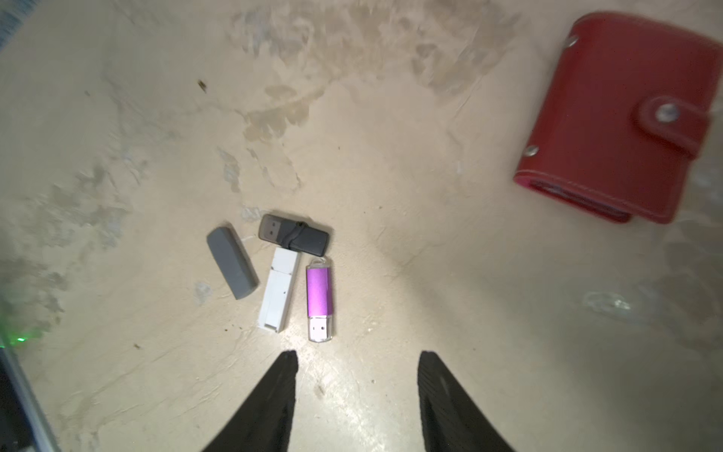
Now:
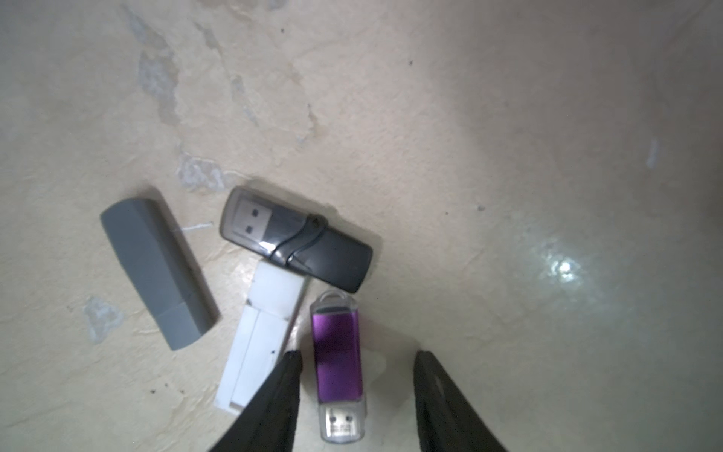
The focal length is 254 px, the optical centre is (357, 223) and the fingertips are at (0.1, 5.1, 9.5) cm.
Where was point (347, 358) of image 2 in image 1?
[320, 291]
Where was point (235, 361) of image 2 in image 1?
[266, 299]
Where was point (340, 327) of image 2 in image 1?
[316, 274]
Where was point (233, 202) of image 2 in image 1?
[264, 221]
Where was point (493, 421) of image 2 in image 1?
[407, 323]
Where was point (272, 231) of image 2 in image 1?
[281, 231]
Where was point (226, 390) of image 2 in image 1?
[262, 316]
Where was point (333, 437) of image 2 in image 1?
[314, 339]
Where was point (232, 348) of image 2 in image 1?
[265, 292]
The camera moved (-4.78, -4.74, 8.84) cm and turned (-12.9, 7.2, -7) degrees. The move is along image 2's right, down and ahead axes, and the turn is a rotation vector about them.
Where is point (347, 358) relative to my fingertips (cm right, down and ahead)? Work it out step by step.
Match in image 1: (320, 291)
Lens distortion: small
With the camera's turn undone = (320, 291) rotated by (12.9, -7.2, 7) degrees = (284, 226)
Disparity in y = 226 − 358 = -132 px
Pixels from centre = 226 − 223 = 3 px
Depth = (focal length × move down − pixels from centre × move ahead) / disparity = (254 × (-4.74) − 3 × 8.84) / (-132) = (-1203.96 − 26.52) / (-132) = -1230.48 / (-132) = 9.3 cm
Right of the camera ≈ -0.4 cm
Down from the camera ≈ 4.6 cm
Offset = (right, down, depth) − fingertips = (-0.4, 4.6, 9.3) − (0.1, 5.1, 9.5) = (-0.5, -0.5, -0.2) cm
Between the fingers? yes
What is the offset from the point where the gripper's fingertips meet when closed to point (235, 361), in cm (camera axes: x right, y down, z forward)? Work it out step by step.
Match in image 1: (266, 299)
Lens distortion: small
With the camera's turn undone = (266, 299) rotated by (12.9, -7.2, 7) degrees = (227, 229)
Disparity in y = 229 − 361 = -132 px
Pixels from centre = 229 − 223 = 6 px
Depth = (focal length × move down − pixels from centre × move ahead) / disparity = (254 × (-4.74) − 6 × 8.84) / (-132) = (-1203.96 − 53.04) / (-132) = -1257 / (-132) = 9.5 cm
Right of the camera ≈ -4.6 cm
Down from the camera ≈ 4.8 cm
Offset = (right, down, depth) − fingertips = (-4.6, 4.8, 9.5) − (0.1, 5.1, 9.5) = (-4.7, -0.3, 0.0) cm
Between the fingers? maybe
